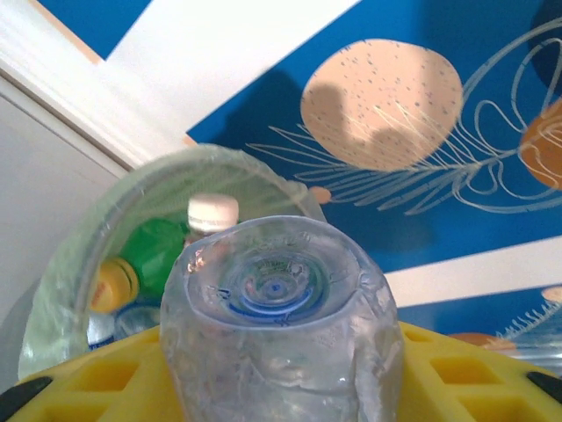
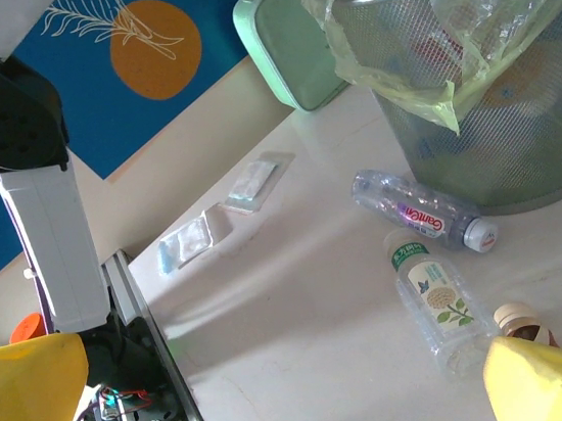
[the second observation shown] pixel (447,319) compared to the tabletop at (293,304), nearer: Pixel (447,319)
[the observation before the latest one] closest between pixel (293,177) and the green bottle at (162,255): The green bottle at (162,255)
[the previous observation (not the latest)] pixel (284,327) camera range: 66 mm
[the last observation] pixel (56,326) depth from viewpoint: 410 mm
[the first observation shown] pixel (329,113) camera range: 403 mm
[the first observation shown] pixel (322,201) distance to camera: 521 mm
